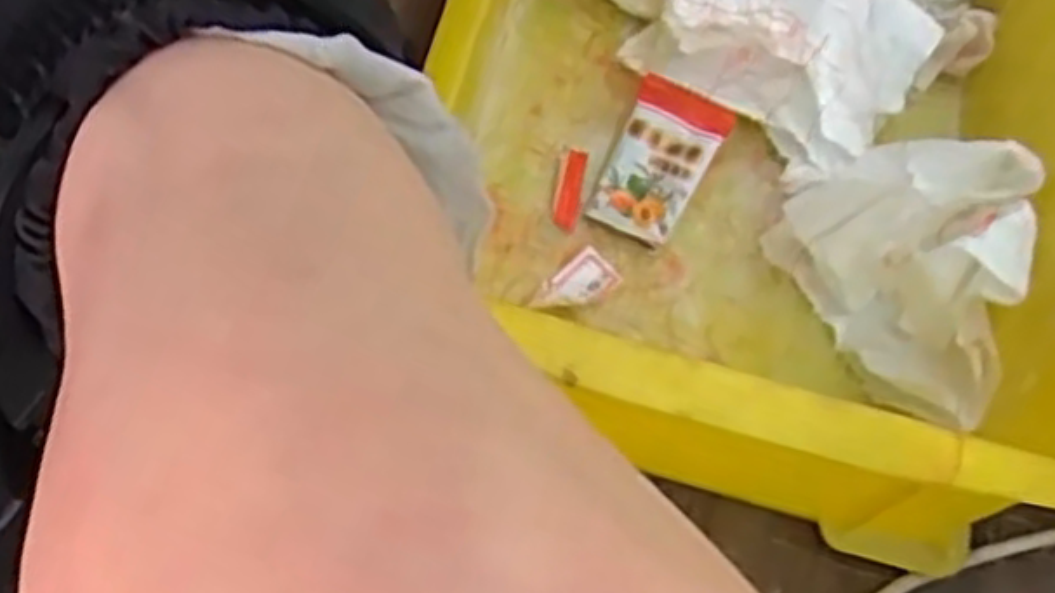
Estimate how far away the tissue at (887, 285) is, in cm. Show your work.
Endpoints: (955, 140), (955, 430)
Physical span ≈ 8.3 cm
Span in pixels = 430 - 140 = 290 px
Focal length ≈ 1120 px
Depth = focal length × physical span / span in pixels = 1120 × 8.3 / 290 = 32.1 cm
